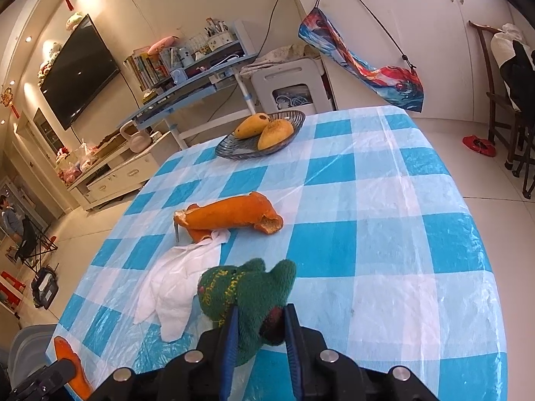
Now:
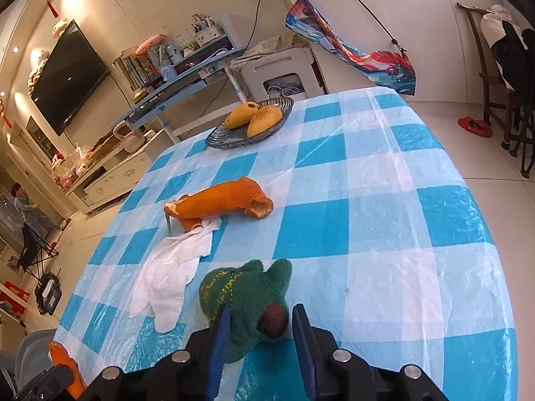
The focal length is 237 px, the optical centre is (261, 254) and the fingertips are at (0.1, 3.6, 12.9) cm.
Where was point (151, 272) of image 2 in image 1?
[158, 280]
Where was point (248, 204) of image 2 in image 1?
[258, 220]
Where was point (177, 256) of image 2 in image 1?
[185, 267]
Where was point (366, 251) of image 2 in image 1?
[372, 274]
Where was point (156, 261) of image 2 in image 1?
[164, 269]
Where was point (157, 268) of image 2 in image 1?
[164, 277]
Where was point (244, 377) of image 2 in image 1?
[250, 389]
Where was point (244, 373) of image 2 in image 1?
[250, 386]
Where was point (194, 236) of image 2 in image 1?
[203, 248]
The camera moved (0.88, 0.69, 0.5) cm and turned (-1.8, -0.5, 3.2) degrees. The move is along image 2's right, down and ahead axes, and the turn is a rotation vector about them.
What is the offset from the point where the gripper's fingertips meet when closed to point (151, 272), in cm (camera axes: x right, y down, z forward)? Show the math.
Match in image 1: (158, 280)
Lens distortion: too large to triangulate
Estimated depth: about 20.6 cm
Right of the camera: about -10.4 cm
Down from the camera: about 1.7 cm
From the fingertips = (right, down, depth) - fingertips = (-10.4, 1.7, 20.6) - (0.1, 3.6, 12.9) = (-10.5, -1.9, 7.7) cm
Between the fingers? no
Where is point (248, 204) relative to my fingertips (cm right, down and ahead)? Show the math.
Match in image 1: (258, 220)
Lens distortion: small
Without the rotation = (258, 220) rotated by (1.8, 0.5, -3.2) degrees = (258, 213)
Shift in x = 258 - 248 = 10 px
Pixels from centre = 258 - 261 = -3 px
Depth = (focal length * move right - pixels from centre * move ahead) / shift = (237 * 0.88 - (-3) * 0.5) / 10 = (208.56 - (-1.5)) / 10 = 210.06 / 10 = 21.0 cm
Right of the camera = (x - centre x) * depth / focal length = (248 - 261) * 21.0 / 237 = -1.2 cm
Down from the camera = (y - centre y) * depth / focal length = (204 - 254) * 21.0 / 237 = -4.4 cm
From the fingertips = (right, down, depth) - fingertips = (-1.2, -4.4, 21.0) - (0.1, 3.6, 12.9) = (-1.3, -8.0, 8.1) cm
Between the fingers? no
